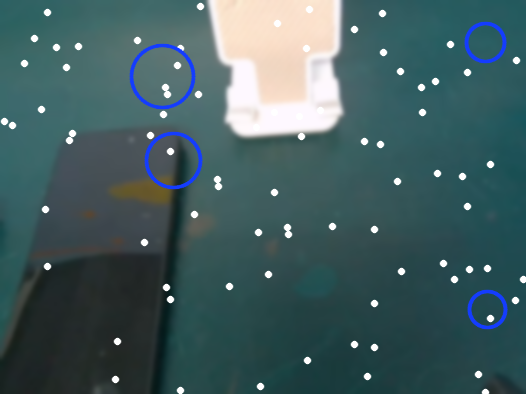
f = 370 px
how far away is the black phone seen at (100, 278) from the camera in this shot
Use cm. 19.1 centimetres.
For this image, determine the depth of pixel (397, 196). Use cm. 19.7 centimetres.
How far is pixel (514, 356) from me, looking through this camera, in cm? 15.6 centimetres.
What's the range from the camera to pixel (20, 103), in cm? 26.0 centimetres.
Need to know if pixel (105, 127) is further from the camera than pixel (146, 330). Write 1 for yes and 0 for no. 1
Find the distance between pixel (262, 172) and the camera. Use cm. 21.5 centimetres.
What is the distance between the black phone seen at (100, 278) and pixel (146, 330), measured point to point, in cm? 3.6 centimetres.
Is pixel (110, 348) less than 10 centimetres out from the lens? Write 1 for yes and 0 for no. 0
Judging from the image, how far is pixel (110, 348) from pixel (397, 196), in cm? 15.6 centimetres.
